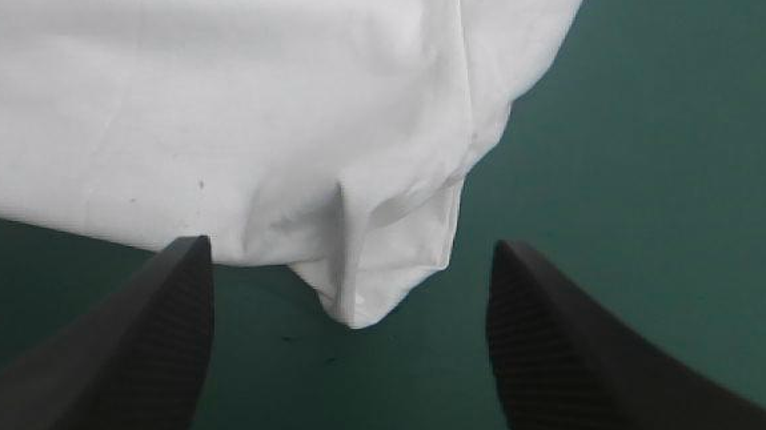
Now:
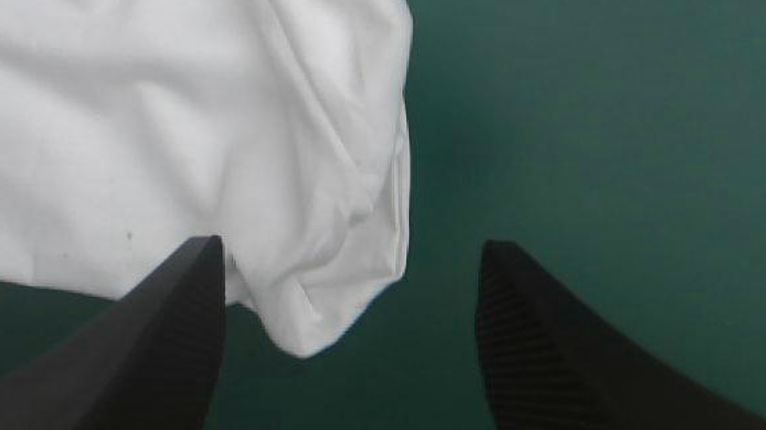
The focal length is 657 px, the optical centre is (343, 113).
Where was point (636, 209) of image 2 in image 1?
[658, 220]
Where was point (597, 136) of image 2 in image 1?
[627, 150]
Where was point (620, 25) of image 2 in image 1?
[650, 56]
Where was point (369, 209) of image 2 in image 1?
[425, 189]
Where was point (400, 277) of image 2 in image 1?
[445, 266]
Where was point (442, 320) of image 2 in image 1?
[476, 310]
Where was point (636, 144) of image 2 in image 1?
[660, 160]
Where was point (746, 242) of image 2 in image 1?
[752, 259]
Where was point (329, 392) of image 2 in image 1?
[360, 376]
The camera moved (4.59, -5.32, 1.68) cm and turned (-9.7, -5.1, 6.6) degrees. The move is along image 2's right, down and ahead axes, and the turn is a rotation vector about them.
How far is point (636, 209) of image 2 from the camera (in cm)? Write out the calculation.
Same point in image 1: (658, 220)
Lens distortion: small
Without the rotation = (658, 220) rotated by (9.7, 5.1, -6.6) degrees = (734, 69)
Parallax in y = 69 − 209 = -140 px
Pixels from centre = 69 − 113 = -44 px
Depth = (focal length × move down − pixels from centre × move ahead) ÷ parallax = (657 × (-5.32) − (-44) × 1.68) ÷ (-140) = (-3495.24 − (-73.92)) ÷ (-140) = -3421.32 ÷ (-140) = 24.4 cm
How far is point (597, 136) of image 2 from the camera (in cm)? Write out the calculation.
Same point in image 1: (627, 150)
Lens distortion: small
Without the rotation = (627, 150) rotated by (9.7, 5.1, -6.6) degrees = (698, -1)
Parallax in y = -1 − 136 = -137 px
Pixels from centre = -1 − 113 = -114 px
Depth = (focal length × move down − pixels from centre × move ahead) ÷ parallax = (657 × (-5.32) − (-114) × 1.68) ÷ (-137) = (-3495.24 − (-191.52)) ÷ (-137) = -3303.72 ÷ (-137) = 24.1 cm
